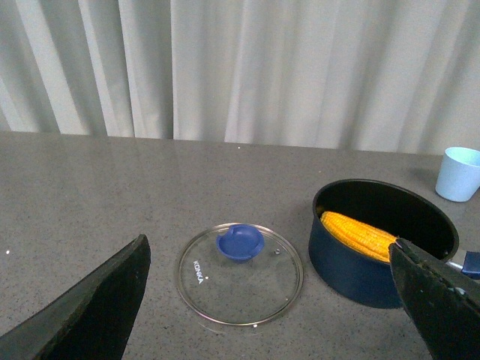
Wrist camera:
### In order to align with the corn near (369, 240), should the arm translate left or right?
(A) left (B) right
B

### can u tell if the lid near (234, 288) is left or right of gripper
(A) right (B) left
B

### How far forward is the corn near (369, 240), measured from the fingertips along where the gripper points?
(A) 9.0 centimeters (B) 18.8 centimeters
B

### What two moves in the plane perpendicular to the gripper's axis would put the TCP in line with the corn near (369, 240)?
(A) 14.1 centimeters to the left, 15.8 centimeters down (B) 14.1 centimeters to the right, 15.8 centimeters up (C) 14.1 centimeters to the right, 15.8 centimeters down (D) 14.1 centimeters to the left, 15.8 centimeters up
C

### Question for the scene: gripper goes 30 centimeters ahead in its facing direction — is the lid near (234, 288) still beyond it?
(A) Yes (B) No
B

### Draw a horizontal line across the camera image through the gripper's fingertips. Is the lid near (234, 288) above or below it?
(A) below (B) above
A

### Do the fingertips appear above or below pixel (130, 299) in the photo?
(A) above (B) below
A

